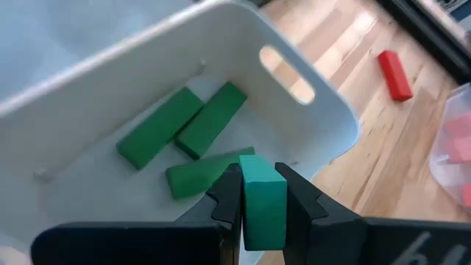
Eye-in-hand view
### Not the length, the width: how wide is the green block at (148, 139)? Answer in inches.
It's about 1.0 inches across.

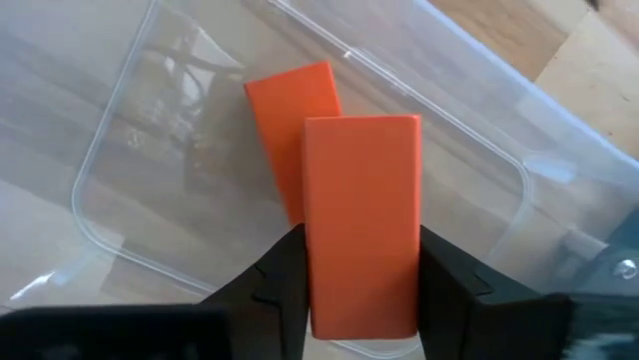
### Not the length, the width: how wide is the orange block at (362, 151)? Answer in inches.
It's about 1.1 inches across.

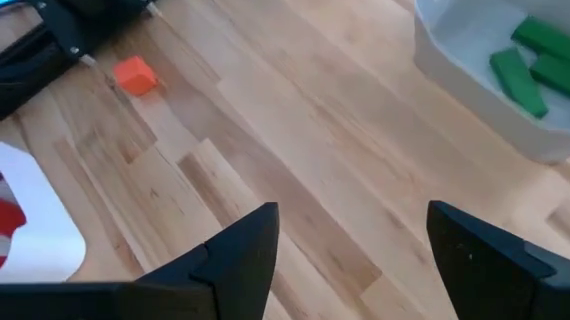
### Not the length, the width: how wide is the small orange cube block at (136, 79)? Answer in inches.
It's about 1.5 inches across.

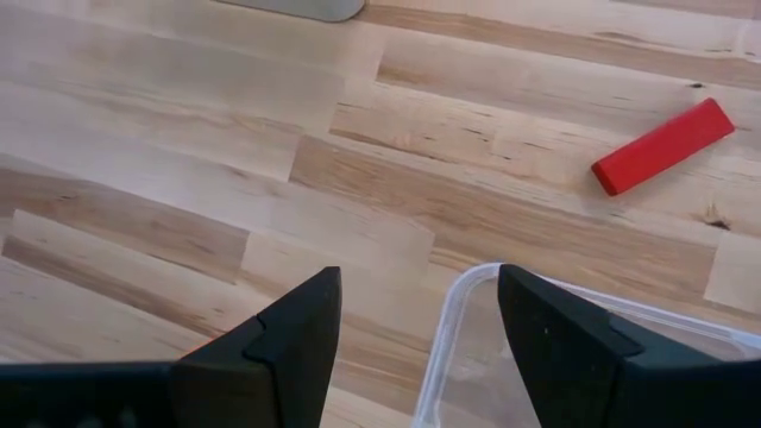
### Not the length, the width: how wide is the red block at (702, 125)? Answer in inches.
It's about 0.9 inches across.

